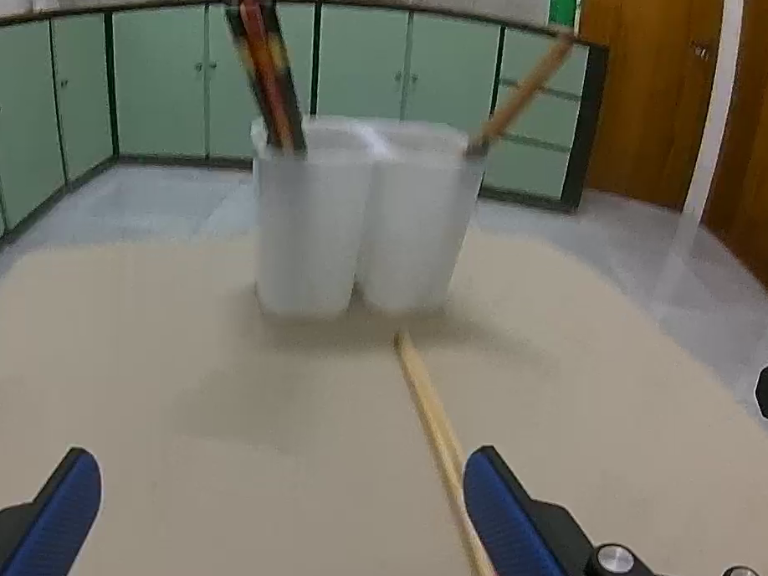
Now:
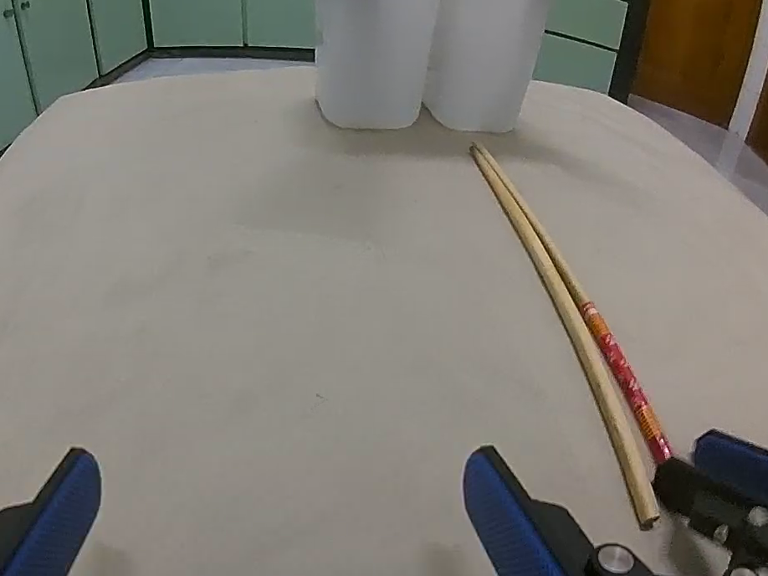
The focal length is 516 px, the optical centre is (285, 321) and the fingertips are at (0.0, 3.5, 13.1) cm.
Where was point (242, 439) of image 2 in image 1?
out of view
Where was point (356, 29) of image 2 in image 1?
[290, 232]
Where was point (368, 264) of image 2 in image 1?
[289, 477]
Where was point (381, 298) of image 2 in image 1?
[298, 511]
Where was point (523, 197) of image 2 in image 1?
[441, 389]
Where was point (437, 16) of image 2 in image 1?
[364, 215]
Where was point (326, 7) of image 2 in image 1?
[264, 207]
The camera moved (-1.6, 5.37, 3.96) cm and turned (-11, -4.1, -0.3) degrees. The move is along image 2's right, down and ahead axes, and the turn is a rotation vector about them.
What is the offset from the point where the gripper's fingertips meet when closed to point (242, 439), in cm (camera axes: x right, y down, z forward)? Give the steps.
Same point in image 1: out of view, so can't triangulate
Depth by eye: about 15.8 cm
Right of the camera = (x - centre x) * depth / focal length = (242 - 285) * 15.8 / 516 = -1.3 cm
Down from the camera = (y - centre y) * depth / focal length = (439 - 321) * 15.8 / 516 = 3.6 cm
Offset = (right, down, depth) - fingertips = (-1.3, 3.6, 15.8) - (0.0, 3.5, 13.1) = (-1.3, 0.1, 2.7) cm
Would closing now pinch that exact spot? no
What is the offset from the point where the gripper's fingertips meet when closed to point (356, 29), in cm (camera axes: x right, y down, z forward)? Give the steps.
Same point in image 1: (290, 232)
Lens distortion: too large to triangulate
Depth by eye: about 26.0 cm
Right of the camera: about 4.1 cm
Down from the camera: about -16.7 cm
Offset = (right, down, depth) - fingertips = (4.1, -16.7, 26.0) - (0.0, 3.5, 13.1) = (4.1, -20.2, 12.9) cm
Would closing now pinch that exact spot? no
